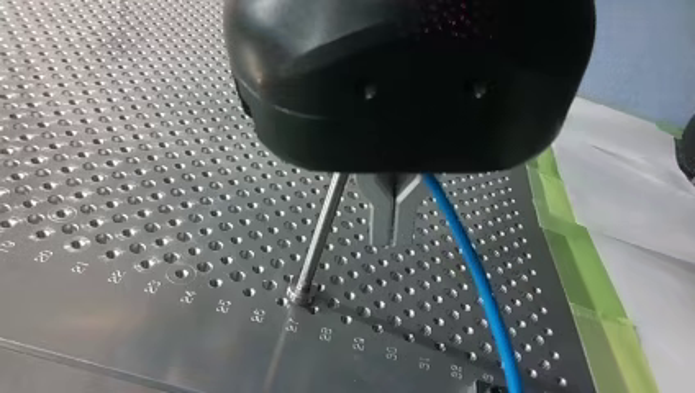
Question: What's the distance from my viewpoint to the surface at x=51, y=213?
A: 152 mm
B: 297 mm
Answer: B

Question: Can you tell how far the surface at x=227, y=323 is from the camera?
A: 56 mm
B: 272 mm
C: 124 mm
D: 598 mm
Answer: B

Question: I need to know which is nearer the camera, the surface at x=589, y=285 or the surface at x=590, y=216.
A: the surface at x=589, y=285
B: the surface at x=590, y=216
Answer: A

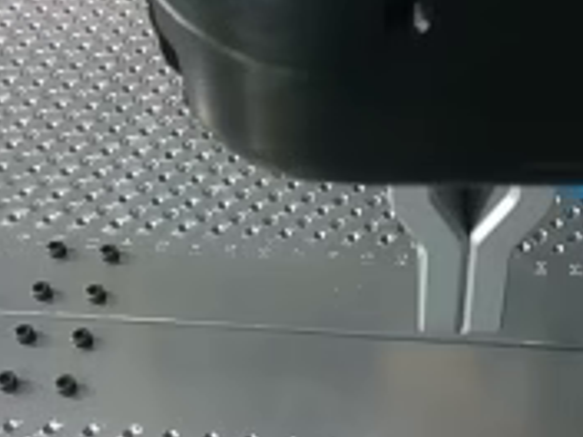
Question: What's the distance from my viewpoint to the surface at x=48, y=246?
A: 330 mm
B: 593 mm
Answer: B

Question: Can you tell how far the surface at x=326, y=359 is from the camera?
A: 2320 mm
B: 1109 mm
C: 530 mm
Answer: C

